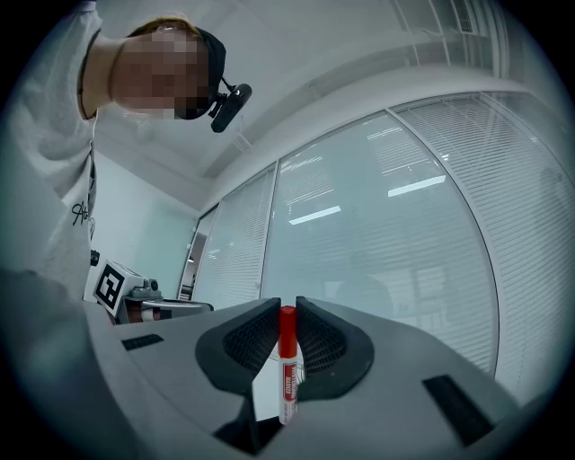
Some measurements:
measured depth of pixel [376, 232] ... 20 in
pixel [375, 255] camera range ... 19 in
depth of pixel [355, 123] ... 34 in
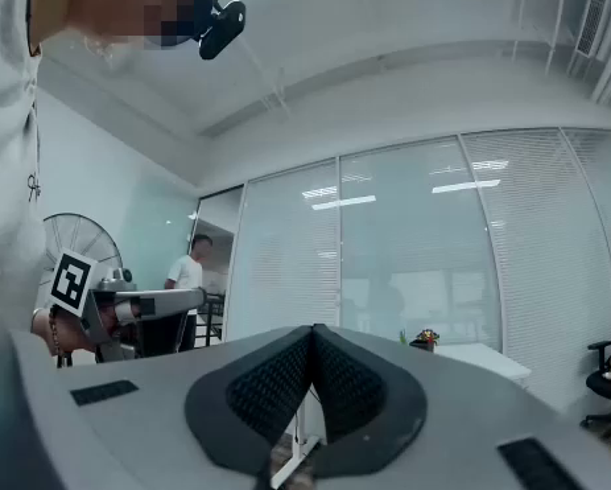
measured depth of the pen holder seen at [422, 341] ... 31 in
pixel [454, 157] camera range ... 49 in
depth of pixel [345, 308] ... 54 in
